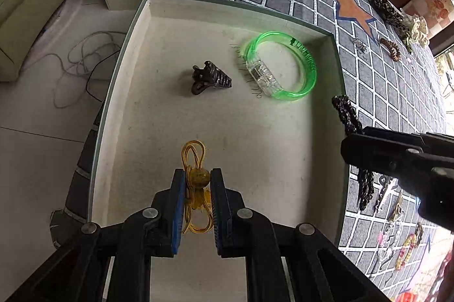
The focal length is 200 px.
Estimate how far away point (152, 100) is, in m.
0.18
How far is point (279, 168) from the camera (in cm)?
17.2
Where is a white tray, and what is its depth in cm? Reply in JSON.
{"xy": [274, 151], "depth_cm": 17.5}
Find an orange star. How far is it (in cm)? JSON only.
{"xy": [349, 10], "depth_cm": 24.8}
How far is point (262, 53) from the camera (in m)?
0.20
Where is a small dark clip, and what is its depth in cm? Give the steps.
Location: (209, 76)
Edge pixels: (205, 61), (211, 86)
Apparent size = √((211 - 205)² + (86 - 61)²) = 26 px
Real size ≈ 2.2 cm
Depth = focal length · real size / apparent size = 200 · 2.2 / 26 = 16.9 cm
